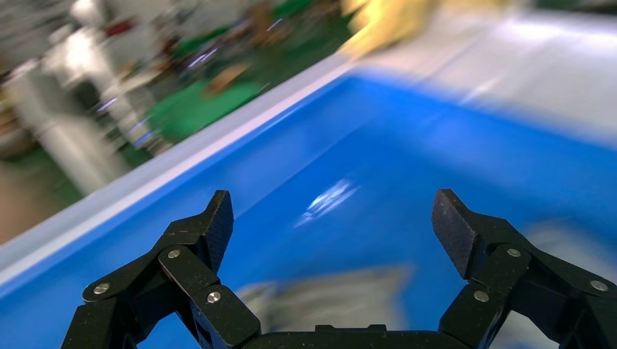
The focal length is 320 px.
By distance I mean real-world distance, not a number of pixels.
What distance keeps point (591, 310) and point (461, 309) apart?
3.6cm

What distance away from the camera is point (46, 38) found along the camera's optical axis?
2.802m

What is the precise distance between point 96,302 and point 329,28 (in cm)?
363.1

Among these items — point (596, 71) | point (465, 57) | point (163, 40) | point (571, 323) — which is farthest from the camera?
point (163, 40)

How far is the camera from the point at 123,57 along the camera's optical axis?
9.158 feet

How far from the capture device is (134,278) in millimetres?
96

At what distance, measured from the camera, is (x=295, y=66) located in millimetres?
3229

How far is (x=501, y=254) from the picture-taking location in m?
0.100

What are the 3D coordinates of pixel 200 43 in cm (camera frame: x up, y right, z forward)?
(129.5, -104.1, 301.3)

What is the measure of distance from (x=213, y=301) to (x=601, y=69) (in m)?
0.516

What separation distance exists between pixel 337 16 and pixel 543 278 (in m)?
3.687

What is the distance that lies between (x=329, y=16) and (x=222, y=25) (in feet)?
3.648

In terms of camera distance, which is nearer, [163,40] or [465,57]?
[465,57]

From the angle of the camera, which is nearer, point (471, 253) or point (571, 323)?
point (571, 323)

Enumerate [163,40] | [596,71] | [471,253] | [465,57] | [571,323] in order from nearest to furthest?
[571,323]
[471,253]
[596,71]
[465,57]
[163,40]

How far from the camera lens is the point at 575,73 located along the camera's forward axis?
39.5 cm

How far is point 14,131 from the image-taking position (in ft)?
8.529

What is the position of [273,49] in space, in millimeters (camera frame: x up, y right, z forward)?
(1342, -366, 3274)

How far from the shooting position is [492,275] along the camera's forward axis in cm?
9.1

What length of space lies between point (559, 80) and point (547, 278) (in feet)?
1.370

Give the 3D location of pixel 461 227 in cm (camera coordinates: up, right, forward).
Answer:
(-2.0, 6.1, 12.7)

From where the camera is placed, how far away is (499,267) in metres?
0.094

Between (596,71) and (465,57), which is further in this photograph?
(465,57)
